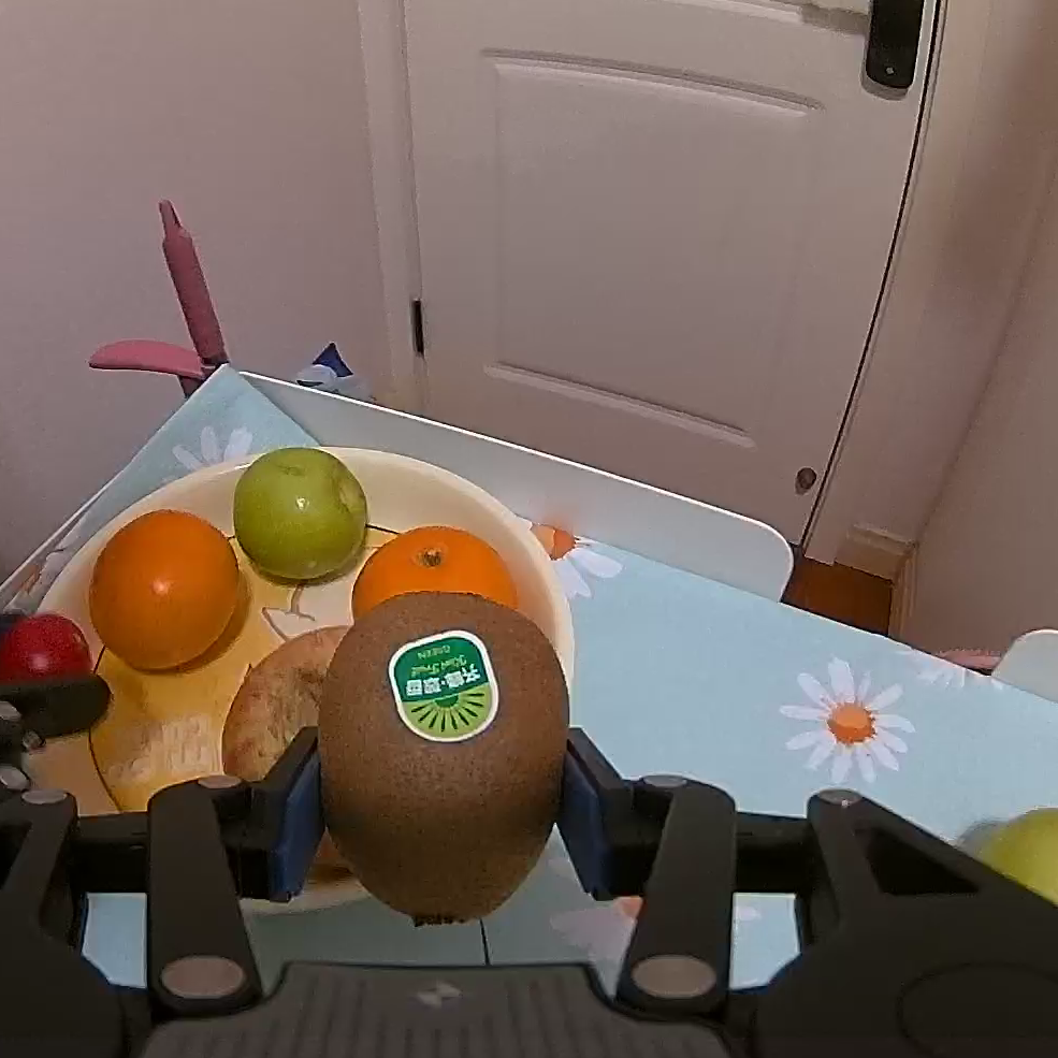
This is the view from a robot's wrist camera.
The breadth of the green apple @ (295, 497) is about 5.1 cm.
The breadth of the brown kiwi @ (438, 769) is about 3.9 cm.
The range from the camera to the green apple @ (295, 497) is 29.8 cm.
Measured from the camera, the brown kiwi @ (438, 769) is 11.9 cm away.
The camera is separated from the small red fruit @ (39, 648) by 21.0 cm.
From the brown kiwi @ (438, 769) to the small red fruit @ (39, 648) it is 14.6 cm.
